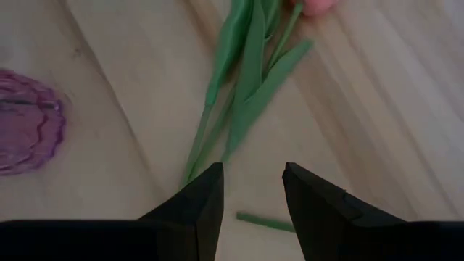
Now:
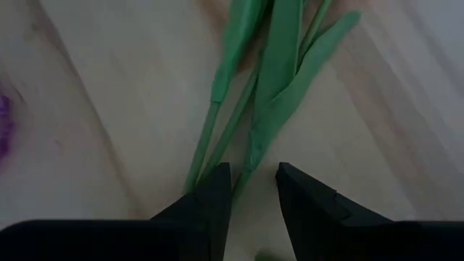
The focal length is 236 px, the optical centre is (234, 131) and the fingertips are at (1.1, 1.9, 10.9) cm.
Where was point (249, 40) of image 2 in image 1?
[231, 62]
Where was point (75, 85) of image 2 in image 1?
[107, 92]
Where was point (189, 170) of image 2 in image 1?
[188, 156]
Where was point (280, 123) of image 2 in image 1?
[250, 120]
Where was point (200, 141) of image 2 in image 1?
[196, 135]
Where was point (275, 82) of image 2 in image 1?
[246, 89]
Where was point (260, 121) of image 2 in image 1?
[237, 118]
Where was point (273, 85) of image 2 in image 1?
[245, 92]
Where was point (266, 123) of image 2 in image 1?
[242, 121]
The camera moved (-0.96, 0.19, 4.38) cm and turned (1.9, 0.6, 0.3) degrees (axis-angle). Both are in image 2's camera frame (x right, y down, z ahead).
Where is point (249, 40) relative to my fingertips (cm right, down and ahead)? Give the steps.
Same point in image 1: (231, 62)
Lens distortion: small
Corrected for the turn = (231, 62) rotated by (-1.9, -0.6, -0.3) degrees = (228, 70)
Disparity in y = 70 − 40 = 30 px
Pixels from centre = 70 − 131 = -61 px
Depth = (focal length × move down − pixels from centre × move ahead) ÷ disparity = (236 × 0.19 − (-61) × 4.38) ÷ 30 = (44.84 − (-267.18)) ÷ 30 = 312.02 ÷ 30 = 10.4 cm
Right of the camera = (x − centre x) × depth ÷ focal length = (249 − 234) × 10.4 ÷ 236 = 0.7 cm
Down from the camera = (y − centre y) × depth ÷ focal length = (40 − 131) × 10.4 ÷ 236 = -4.0 cm
From the fingertips = (right, down, depth) − fingertips = (0.7, -4.0, 10.4) − (1.1, 1.9, 10.9) = (-0.4, -5.9, -0.5) cm
Between the fingers? no
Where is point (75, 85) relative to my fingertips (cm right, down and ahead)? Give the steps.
Same point in image 1: (107, 92)
Lens distortion: small
Corrected for the turn = (107, 92) rotated by (-1.9, -0.6, -0.3) degrees = (104, 100)
Disparity in x = 104 − 75 = 29 px
Pixels from centre = 104 − 234 = -130 px
Depth = (focal length × move right − pixels from centre × move ahead) ÷ disparity = (236 × (-0.96) − (-130) × 4.38) ÷ 29 = (-226.56 − (-569.4)) ÷ 29 = 342.84 ÷ 29 = 11.8 cm
Right of the camera = (x − centre x) × depth ÷ focal length = (75 − 234) × 11.8 ÷ 236 = -8.0 cm
Down from the camera = (y − centre y) × depth ÷ focal length = (85 − 131) × 11.8 ÷ 236 = -2.3 cm
From the fingertips = (right, down, depth) − fingertips = (-8.0, -2.3, 11.8) − (1.1, 1.9, 10.9) = (-9.1, -4.2, 0.9) cm
Between the fingers? no
